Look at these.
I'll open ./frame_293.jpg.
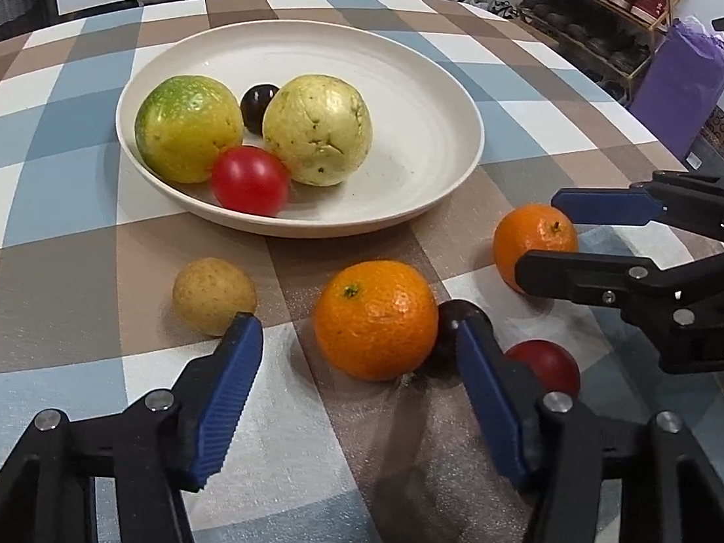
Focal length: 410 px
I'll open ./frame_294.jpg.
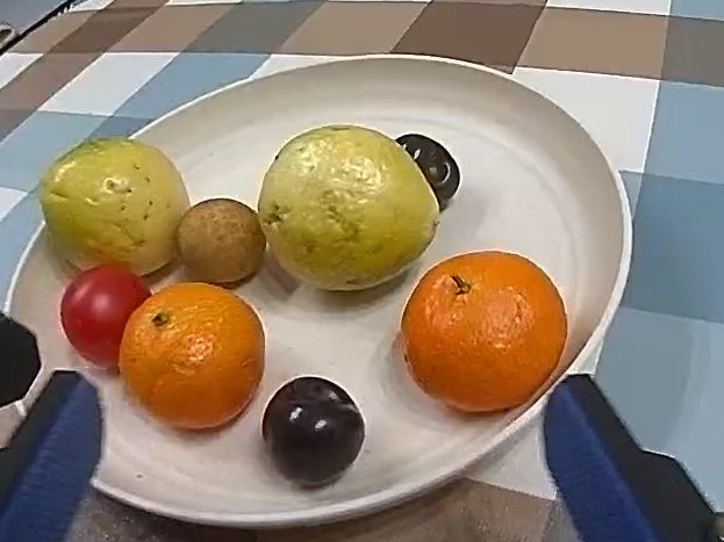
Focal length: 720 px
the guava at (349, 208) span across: 2.1 in.
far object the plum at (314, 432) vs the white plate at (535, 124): The white plate.
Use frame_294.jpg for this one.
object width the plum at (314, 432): 1.0 in.
